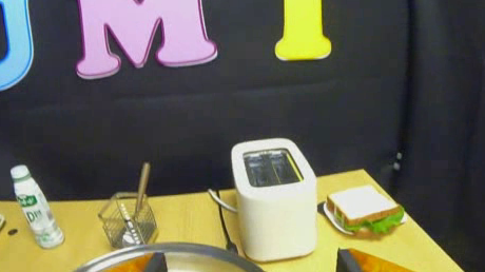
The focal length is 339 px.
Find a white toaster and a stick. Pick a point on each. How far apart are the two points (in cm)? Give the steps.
White toaster: at (271, 198), depth ≈ 48.4 cm
Stick: at (144, 181), depth ≈ 64.1 cm
Gap in the image plane ≈ 24.2 cm
Depth gap = 64.1 − 48.4 = 15.7 cm
Total distance = √(gap in the image plane² + depth gap²) = √(24.2² + 15.7²) = 28.8 cm
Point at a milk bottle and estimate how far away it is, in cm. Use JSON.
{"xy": [35, 205], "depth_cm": 55.4}
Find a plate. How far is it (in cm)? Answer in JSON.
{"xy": [330, 217], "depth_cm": 61.4}
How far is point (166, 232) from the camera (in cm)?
65.7
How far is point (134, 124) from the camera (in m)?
0.856
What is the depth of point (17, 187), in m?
0.542
